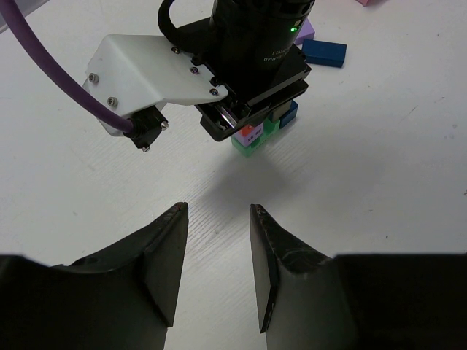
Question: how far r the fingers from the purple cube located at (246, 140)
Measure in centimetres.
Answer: 19 cm

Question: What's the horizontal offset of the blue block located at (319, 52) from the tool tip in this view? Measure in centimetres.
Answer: 13 cm to the right

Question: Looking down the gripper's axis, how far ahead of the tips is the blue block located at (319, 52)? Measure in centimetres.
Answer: 30 cm

